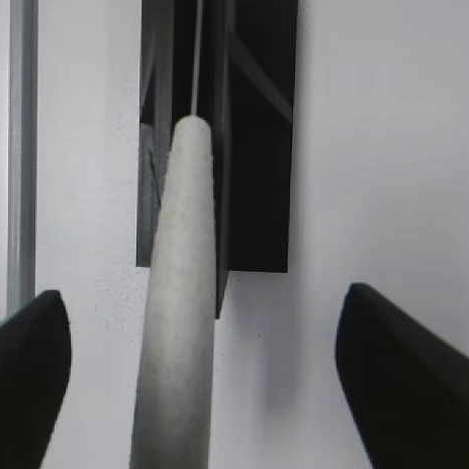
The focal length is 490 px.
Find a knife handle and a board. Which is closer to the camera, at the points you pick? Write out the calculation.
Knife handle: pixel (180, 302), depth ≈ 11.9 cm
Board: pixel (22, 202), depth ≈ 25.9 cm
Comparison: 11.9 < 25.9
Closer to the camera: knife handle
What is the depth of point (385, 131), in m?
0.250
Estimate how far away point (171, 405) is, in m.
0.117
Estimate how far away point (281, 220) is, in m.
0.252
